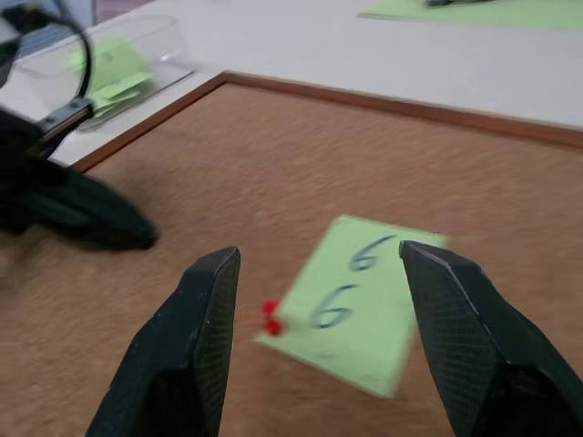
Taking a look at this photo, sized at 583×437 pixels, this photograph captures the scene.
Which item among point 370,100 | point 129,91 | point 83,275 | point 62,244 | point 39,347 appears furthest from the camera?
point 129,91

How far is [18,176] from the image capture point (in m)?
0.181

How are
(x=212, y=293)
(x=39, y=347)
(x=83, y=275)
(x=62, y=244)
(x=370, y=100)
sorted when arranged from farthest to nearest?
(x=370, y=100)
(x=62, y=244)
(x=83, y=275)
(x=39, y=347)
(x=212, y=293)

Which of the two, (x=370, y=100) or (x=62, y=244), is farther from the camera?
(x=370, y=100)

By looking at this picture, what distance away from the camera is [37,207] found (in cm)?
17.9

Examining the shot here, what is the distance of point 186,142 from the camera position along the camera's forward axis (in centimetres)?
26.7

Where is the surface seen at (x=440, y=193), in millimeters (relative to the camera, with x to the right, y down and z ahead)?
(78, -13, 181)

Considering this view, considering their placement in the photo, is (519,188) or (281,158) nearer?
(519,188)

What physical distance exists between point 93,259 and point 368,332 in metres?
0.148

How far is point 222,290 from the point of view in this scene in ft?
0.271

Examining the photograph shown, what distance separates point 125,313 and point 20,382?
1.82 inches

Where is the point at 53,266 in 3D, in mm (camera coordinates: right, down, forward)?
(-127, 26, 194)

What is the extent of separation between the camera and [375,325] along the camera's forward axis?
13.7cm

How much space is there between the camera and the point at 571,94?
0.802 ft

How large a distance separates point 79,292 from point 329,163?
0.496 ft

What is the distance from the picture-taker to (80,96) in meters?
0.228

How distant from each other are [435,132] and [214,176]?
140mm

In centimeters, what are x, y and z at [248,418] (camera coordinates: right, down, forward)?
(-1.3, 6.8, 12.1)

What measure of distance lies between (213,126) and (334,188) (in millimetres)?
127

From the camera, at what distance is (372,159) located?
0.212 m

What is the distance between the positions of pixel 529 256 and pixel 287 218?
0.109 meters

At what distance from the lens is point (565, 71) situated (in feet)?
0.877

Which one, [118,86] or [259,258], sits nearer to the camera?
[259,258]
